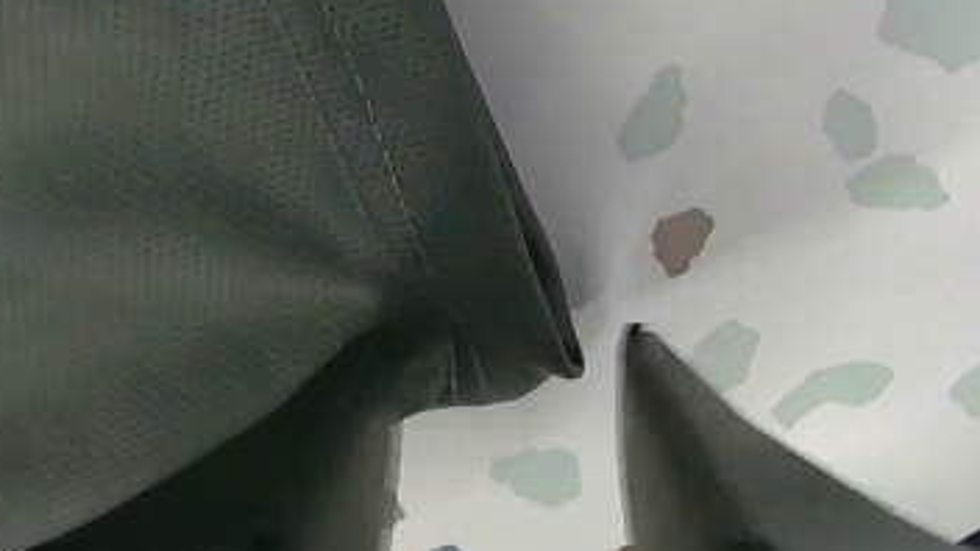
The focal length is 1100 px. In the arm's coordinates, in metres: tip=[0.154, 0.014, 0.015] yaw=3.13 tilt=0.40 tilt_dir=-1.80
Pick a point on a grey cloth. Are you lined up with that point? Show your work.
Grey cloth: pixel (43, 107)
Spot straight below the gripper: (504, 359)
Error right in the picture ≈ -0.054 m
Error up in the picture ≈ 0.038 m
Picture right, in the arm's axes = (cos(yaw), sin(yaw)) = (cos(3.13), sin(3.13)) = (-1.000, 0.012)
Picture up, in the arm's axes = (-sin(yaw), cos(yaw)) = (-0.012, -1.000)
Move = error right · picture right + error up · picture up = -0.054 · (-1.000, 0.012) + 0.038 · (-0.012, -1.000) = (0.054, -0.039) m
Target = tip + move = (0.154, 0.014) + (0.054, -0.039) = (0.208, -0.025) m
Length of the move = √(0.054² + (-0.039)²) = 0.067 m
Lined up (within 0.02 m)? 0.067 ≥ 0.02, so no
